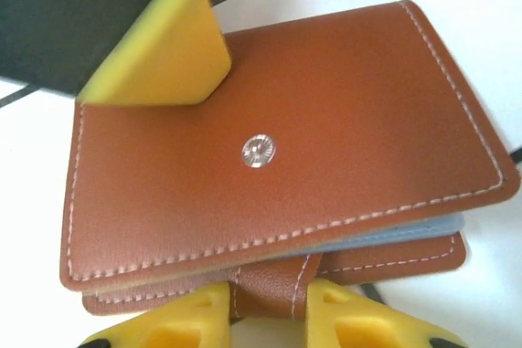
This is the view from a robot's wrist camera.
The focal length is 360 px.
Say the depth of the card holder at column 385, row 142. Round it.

about 8 cm

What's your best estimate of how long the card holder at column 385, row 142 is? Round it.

about 10 cm

